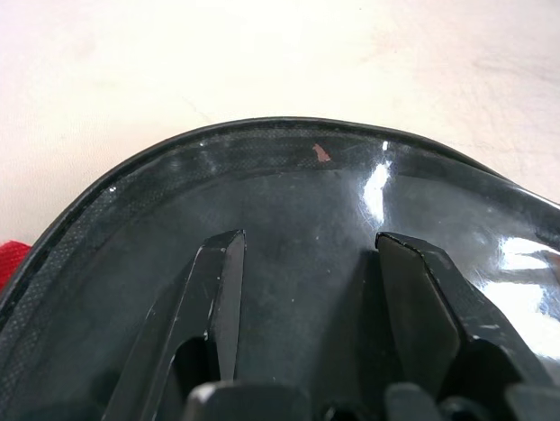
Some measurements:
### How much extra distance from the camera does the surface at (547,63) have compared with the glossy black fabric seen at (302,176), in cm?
7.2 cm more distance.

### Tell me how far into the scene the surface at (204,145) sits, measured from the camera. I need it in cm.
The surface at (204,145) sits about 12.4 cm away.

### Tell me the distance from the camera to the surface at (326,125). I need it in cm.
That's 12.8 cm.

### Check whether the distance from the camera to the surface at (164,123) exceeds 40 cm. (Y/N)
N

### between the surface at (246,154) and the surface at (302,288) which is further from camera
Probably the surface at (246,154).

